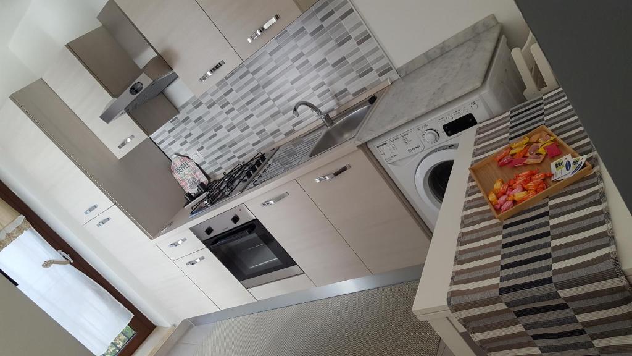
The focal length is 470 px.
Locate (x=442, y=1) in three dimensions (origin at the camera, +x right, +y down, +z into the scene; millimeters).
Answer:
(642, -896, 2379)

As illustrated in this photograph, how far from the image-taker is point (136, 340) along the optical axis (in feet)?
14.5

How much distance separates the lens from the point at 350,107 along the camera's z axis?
2.85m

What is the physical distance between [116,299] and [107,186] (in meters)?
1.60

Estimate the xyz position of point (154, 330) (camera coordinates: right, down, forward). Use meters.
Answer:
(-1.56, 1.47, 4.51)

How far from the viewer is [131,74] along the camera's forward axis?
119 inches

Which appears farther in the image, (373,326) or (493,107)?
(373,326)

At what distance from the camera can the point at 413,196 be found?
236 centimetres

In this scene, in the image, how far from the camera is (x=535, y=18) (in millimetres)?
569

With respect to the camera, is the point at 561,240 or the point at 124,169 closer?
the point at 561,240

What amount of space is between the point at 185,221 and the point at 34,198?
1653mm

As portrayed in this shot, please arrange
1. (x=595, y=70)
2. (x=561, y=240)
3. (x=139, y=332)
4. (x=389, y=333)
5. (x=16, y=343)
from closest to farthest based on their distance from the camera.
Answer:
(x=595, y=70), (x=561, y=240), (x=389, y=333), (x=16, y=343), (x=139, y=332)

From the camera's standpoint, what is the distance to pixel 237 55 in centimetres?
252

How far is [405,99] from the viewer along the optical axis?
231 cm

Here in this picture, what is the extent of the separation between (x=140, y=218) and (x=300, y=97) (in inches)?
58.2

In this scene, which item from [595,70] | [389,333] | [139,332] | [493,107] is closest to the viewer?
[595,70]

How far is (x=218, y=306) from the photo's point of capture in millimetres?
3717

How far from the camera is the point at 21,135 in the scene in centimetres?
322

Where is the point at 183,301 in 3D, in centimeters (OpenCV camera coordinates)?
(-110, 103, 390)

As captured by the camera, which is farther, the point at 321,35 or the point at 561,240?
the point at 321,35

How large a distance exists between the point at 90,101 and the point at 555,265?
2881 mm

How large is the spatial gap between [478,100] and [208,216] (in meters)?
1.88

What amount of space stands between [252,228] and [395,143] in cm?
117
